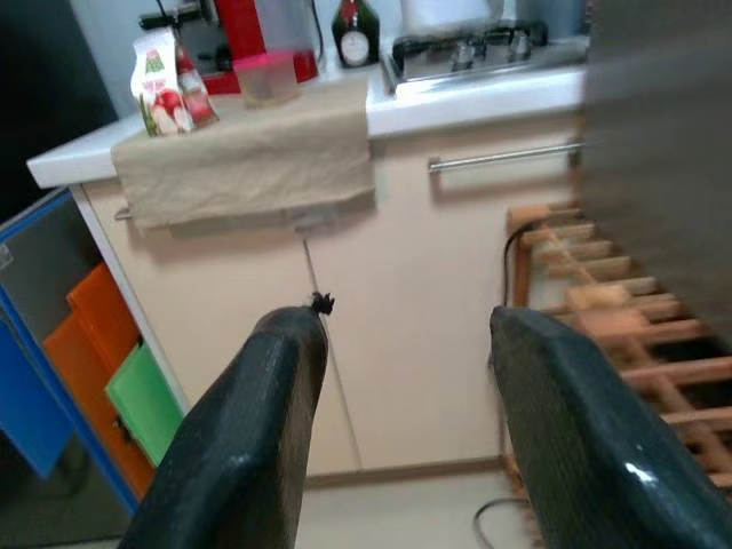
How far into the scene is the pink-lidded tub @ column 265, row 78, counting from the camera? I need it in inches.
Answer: 26.6 in.
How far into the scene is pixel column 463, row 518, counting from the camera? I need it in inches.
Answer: 35.4 in.
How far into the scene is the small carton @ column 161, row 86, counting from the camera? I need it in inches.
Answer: 23.1 in.
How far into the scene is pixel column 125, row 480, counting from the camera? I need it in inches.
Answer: 32.0 in.
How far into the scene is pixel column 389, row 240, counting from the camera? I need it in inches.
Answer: 27.0 in.
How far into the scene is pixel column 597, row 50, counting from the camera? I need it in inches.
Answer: 18.6 in.
